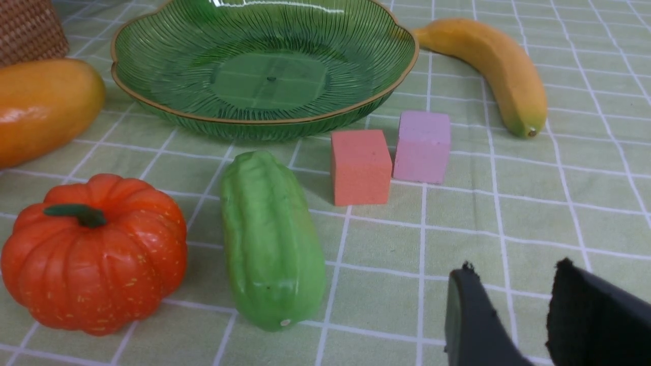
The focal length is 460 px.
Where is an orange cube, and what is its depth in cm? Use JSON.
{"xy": [362, 164], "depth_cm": 28.2}
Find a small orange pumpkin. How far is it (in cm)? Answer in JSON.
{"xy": [93, 261], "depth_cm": 20.1}
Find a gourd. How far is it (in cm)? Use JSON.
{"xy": [272, 245], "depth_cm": 22.3}
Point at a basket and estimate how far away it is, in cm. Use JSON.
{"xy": [32, 37], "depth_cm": 39.9}
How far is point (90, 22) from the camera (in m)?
0.51
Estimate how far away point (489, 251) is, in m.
0.28
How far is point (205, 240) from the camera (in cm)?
28.1
